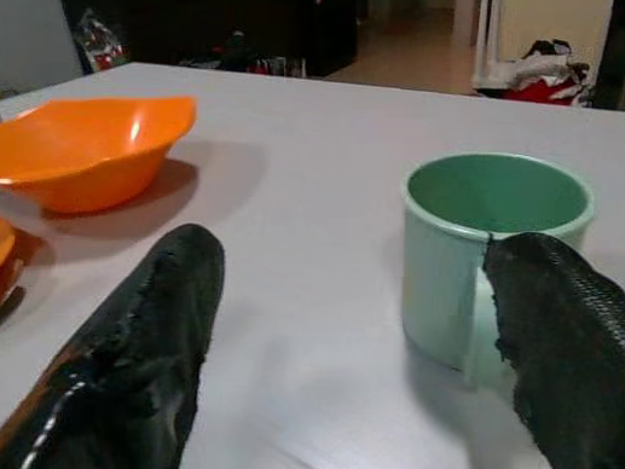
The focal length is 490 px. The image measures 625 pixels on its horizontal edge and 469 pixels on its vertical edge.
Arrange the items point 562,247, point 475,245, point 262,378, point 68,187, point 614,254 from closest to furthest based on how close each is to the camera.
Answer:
point 562,247 → point 475,245 → point 262,378 → point 614,254 → point 68,187

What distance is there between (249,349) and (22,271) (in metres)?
0.182

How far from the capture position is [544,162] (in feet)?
0.758

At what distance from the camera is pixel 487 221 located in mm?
264

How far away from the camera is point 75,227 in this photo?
1.275ft

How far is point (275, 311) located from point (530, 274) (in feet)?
0.686

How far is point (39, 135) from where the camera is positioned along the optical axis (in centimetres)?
46.7

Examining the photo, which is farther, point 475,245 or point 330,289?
point 330,289

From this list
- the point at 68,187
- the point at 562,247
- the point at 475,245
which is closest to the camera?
the point at 562,247

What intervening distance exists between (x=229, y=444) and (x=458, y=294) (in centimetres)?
11.5

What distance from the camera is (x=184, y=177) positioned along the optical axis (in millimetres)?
452

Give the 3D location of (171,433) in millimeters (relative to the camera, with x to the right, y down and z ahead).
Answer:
(-21, 29, 73)

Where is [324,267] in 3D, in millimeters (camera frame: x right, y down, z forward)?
(8, 21, 308)

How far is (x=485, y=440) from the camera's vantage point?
7.80 inches

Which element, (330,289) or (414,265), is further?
(330,289)

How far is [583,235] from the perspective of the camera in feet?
0.642

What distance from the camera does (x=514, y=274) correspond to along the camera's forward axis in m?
0.087

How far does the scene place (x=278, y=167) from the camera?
447 mm

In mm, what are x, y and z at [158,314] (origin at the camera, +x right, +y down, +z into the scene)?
(-22, 11, 70)

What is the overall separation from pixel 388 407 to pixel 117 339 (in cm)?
17.5

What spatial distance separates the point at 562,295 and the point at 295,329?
202 millimetres

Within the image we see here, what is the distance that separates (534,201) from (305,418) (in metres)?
0.153

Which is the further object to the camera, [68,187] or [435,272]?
[68,187]
